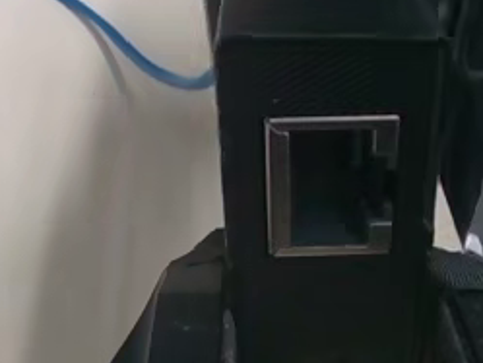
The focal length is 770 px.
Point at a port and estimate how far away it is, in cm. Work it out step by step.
Position in the image: (332, 173)
Opposite edges: (332, 117), (332, 255)
Apparent span = 255 - 117 = 138 px
Real span ≈ 1.5 cm
Distance from the camera = focal length * real span / apparent span = 770 * 1.5 / 138 = 8.4 cm
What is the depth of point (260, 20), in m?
0.078
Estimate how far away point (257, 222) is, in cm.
8.0
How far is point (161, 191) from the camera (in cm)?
28.9
